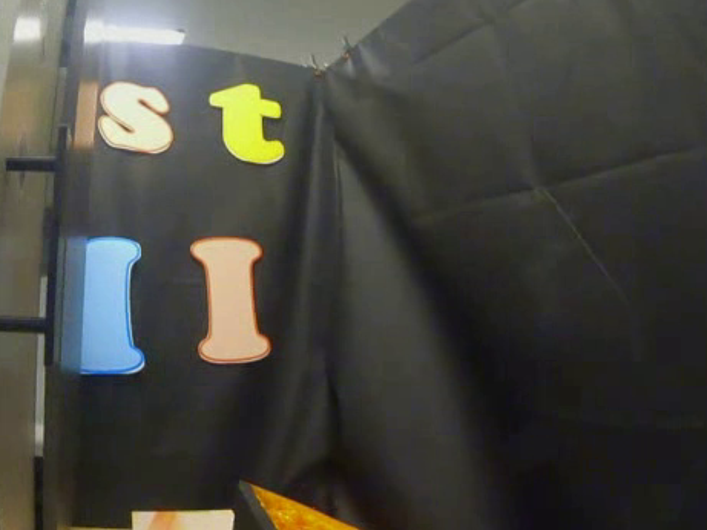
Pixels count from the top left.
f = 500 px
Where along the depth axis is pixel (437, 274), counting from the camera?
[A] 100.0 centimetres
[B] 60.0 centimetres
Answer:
[A]
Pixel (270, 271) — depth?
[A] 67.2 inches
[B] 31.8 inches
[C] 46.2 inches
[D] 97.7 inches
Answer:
[C]
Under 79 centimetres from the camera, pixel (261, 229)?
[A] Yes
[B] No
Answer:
[B]
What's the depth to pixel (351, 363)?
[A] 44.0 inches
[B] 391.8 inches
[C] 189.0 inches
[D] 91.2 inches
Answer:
[A]
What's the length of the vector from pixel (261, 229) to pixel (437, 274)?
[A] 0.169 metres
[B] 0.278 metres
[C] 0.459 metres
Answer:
[C]
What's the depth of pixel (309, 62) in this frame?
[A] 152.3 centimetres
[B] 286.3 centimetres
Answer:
[A]
